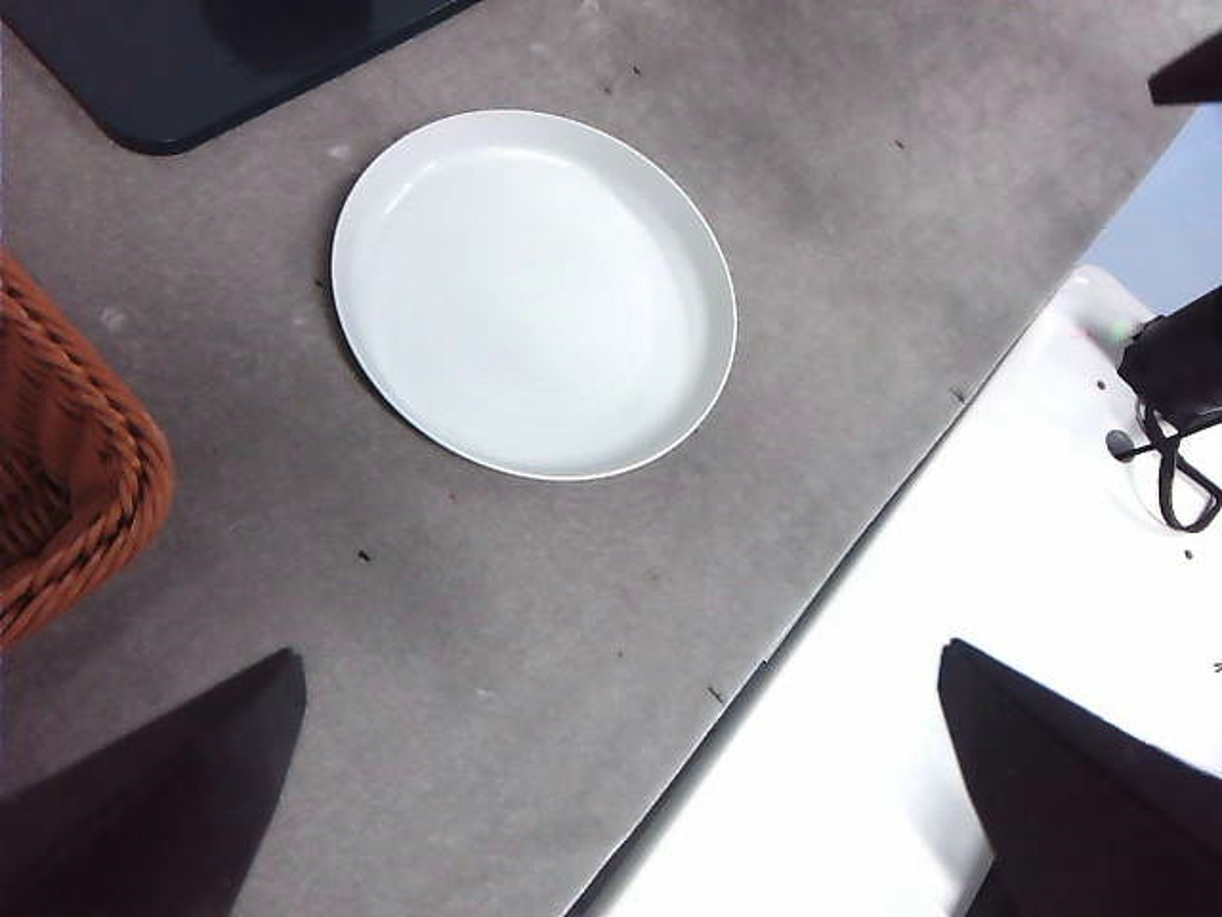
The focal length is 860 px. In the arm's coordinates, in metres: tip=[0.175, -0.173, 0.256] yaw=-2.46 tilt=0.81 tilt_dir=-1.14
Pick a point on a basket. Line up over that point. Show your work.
Basket: at (67, 470)
Spot straight below the gripper: (468, 784)
Gap right in the picture ≈ -0.149 m
Gap up in the picture ≈ 0.098 m
Picture right, in the arm's axes = (cos(yaw), sin(yaw)) = (cos(-2.46), sin(-2.46)) = (-0.777, -0.630)
Picture up, in the arm's axes = (-sin(yaw), cos(yaw)) = (0.630, -0.777)
Move = gap right * picture right + gap up * picture up = -0.149 * (-0.777, -0.630) + 0.098 * (0.630, -0.777) = (0.178, 0.018) m
New position = tip + move = (0.175, -0.173) + (0.178, 0.018) = (0.353, -0.155) m
Length of the move = sqrt(0.178^2 + 0.018^2) = 0.179 m
Lined up to begin with (within 0.02 m)? 0.179 >= 0.02, so no
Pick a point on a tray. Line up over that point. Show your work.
Tray: at (172, 67)
Spot straight below the gripper: (468, 784)
Gap right in the picture ≈ -0.153 m
Gap up in the picture ≈ 0.292 m
Picture right, in the arm's axes = (cos(yaw), sin(yaw)) = (cos(-2.46), sin(-2.46)) = (-0.777, -0.630)
Picture up, in the arm's axes = (-sin(yaw), cos(yaw)) = (0.630, -0.777)
Move = gap right * picture right + gap up * picture up = -0.153 * (-0.777, -0.630) + 0.292 * (0.630, -0.777) = (0.303, -0.130) m
New position = tip + move = (0.175, -0.173) + (0.303, -0.130) = (0.478, -0.303) m
Length of the move = sqrt(0.303^2 + (-0.130)^2) = 0.330 m
Lined up to begin with (within 0.02 m)? 0.330 >= 0.02, so no
